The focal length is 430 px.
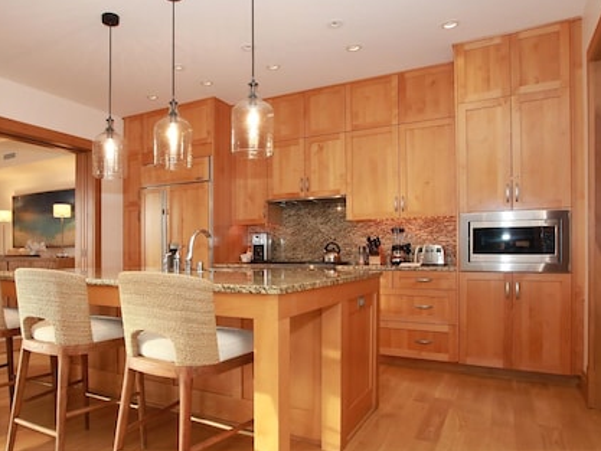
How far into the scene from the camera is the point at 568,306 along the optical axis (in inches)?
127

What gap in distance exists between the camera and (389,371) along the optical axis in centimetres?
366

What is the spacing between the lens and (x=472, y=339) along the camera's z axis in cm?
348

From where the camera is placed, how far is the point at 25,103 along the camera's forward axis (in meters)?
4.18

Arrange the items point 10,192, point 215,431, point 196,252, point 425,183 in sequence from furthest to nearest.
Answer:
point 10,192
point 196,252
point 425,183
point 215,431

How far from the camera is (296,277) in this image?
2.02m

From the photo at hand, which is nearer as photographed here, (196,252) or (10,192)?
(196,252)

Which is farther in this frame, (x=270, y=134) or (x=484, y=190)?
(x=484, y=190)

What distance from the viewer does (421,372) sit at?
3.63 meters

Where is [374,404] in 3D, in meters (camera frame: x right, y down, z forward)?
(0.44, 1.10, 2.63)

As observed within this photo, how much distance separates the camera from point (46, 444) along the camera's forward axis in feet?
6.66

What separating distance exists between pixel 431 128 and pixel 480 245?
3.75 feet

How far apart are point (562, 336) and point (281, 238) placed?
112 inches

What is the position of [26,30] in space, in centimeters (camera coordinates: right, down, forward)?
(-205, -145, 317)

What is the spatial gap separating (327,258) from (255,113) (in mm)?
2432

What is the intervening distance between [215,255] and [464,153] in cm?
261

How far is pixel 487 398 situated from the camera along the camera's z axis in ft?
9.67

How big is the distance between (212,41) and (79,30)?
3.25 ft

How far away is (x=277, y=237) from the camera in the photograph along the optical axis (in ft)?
16.6

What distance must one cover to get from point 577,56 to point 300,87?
229 cm

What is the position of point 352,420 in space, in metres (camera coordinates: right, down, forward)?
(0.27, 1.02, 2.24)

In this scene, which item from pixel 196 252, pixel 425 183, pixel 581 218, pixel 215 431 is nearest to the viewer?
pixel 215 431

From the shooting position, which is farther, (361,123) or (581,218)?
(361,123)
